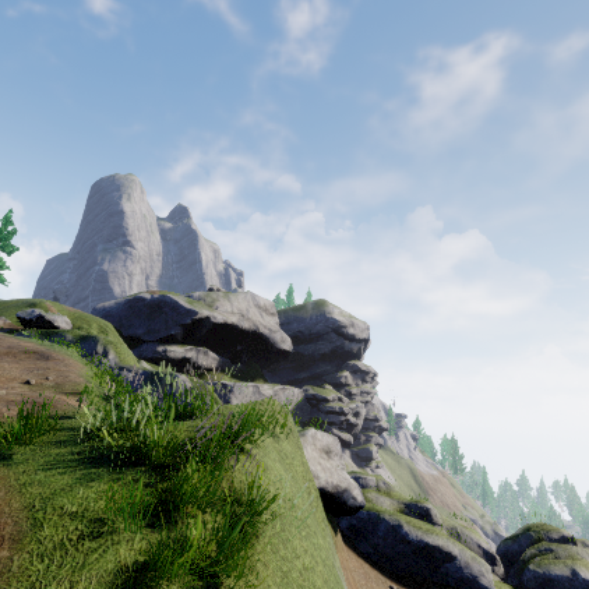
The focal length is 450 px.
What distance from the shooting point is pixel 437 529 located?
72.6ft

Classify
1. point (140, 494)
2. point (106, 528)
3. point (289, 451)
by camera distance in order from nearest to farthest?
1. point (106, 528)
2. point (140, 494)
3. point (289, 451)

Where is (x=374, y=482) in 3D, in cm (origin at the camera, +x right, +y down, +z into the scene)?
(406, 979, 2480)

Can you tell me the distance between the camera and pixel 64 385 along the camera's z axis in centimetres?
1372

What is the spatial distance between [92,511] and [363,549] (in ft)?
62.0

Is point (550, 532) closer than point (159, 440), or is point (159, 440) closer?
point (159, 440)

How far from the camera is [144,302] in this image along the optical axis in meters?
55.2

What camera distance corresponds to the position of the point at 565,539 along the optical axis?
81.4ft

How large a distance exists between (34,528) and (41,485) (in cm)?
88

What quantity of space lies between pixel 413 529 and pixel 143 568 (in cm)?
1958

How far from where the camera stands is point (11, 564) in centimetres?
430

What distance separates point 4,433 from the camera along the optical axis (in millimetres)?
6671

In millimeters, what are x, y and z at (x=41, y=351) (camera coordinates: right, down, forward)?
(-10982, 2463, 18715)

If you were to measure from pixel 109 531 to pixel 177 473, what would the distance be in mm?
1747

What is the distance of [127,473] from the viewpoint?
20.7 feet

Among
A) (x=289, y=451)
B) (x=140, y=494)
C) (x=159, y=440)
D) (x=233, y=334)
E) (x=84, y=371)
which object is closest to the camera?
(x=140, y=494)

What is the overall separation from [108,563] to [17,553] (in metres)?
0.89

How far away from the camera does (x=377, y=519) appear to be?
2184cm

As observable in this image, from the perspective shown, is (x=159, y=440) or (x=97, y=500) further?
(x=159, y=440)

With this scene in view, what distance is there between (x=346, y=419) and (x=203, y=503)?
6400 centimetres

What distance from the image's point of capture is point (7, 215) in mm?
44685

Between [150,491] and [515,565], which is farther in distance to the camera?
[515,565]

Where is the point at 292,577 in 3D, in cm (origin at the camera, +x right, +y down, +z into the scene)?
(-7, 413, 696)
